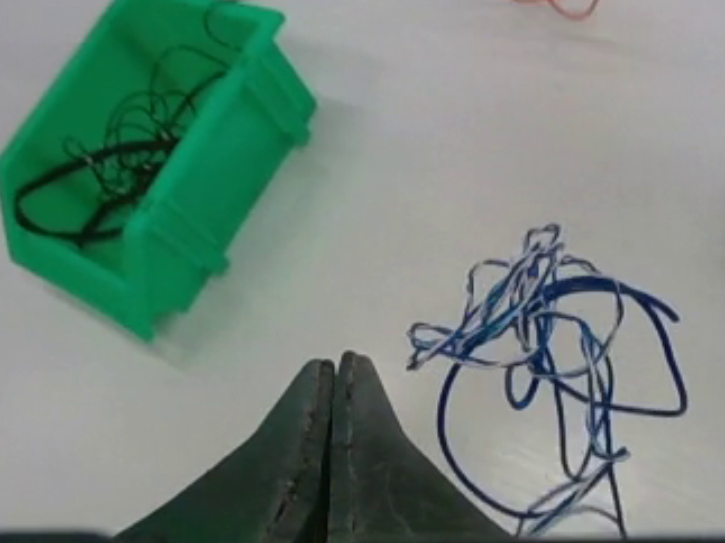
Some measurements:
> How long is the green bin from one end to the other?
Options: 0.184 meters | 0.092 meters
0.184 meters
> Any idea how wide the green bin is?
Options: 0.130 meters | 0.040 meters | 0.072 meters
0.130 meters
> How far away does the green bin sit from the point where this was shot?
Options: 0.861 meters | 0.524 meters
0.524 meters
